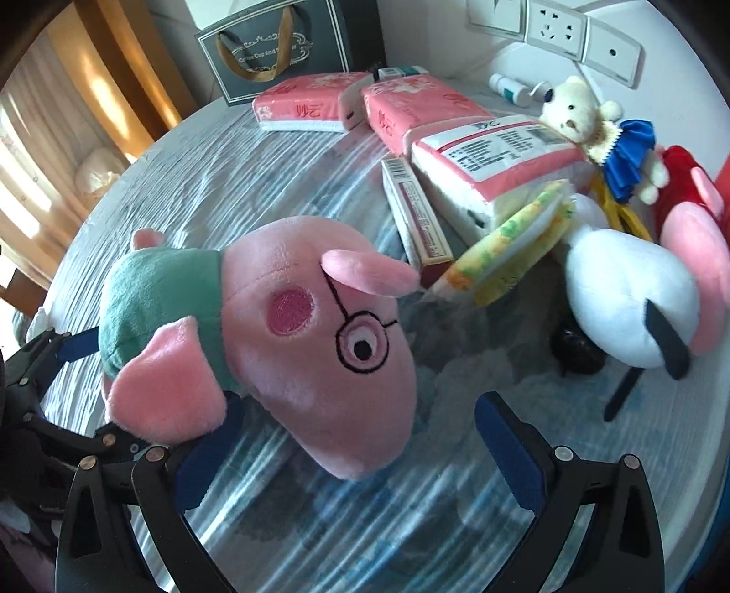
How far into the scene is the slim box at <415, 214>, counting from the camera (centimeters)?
14.2 cm
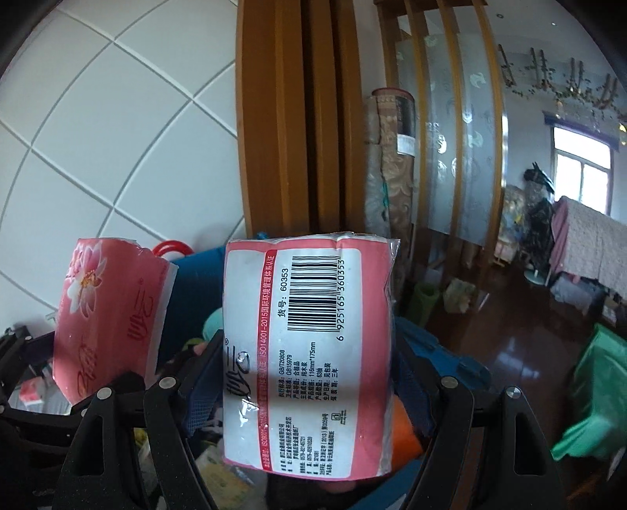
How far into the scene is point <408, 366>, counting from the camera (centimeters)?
8.2 cm
